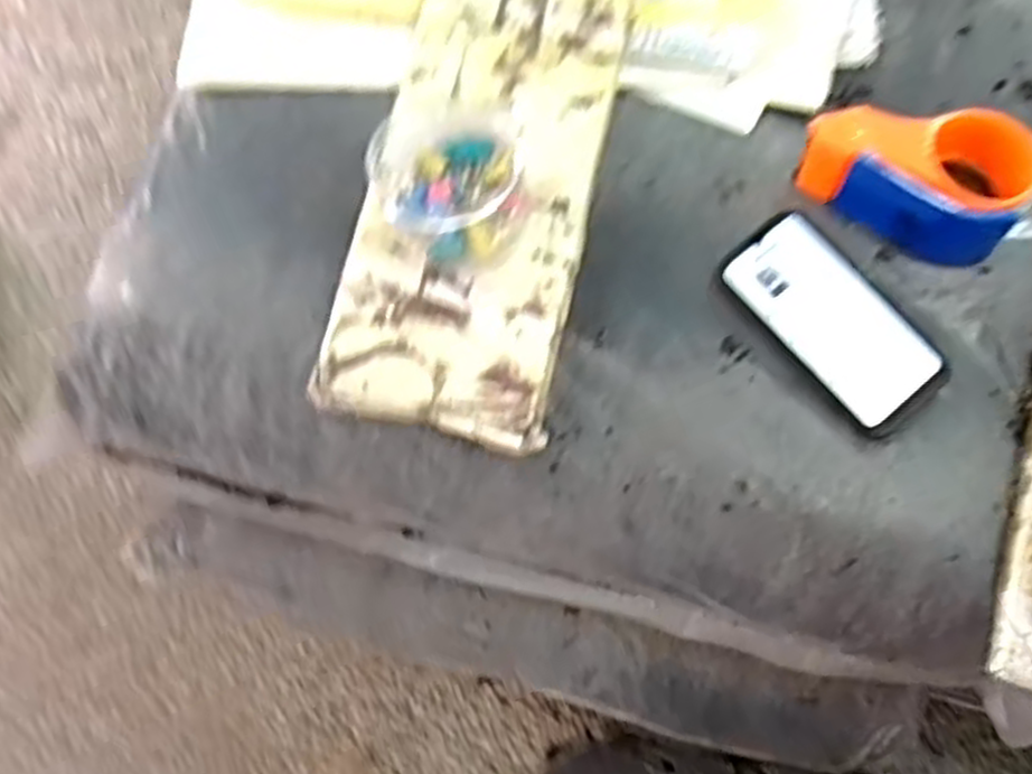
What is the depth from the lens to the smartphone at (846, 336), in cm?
63.2
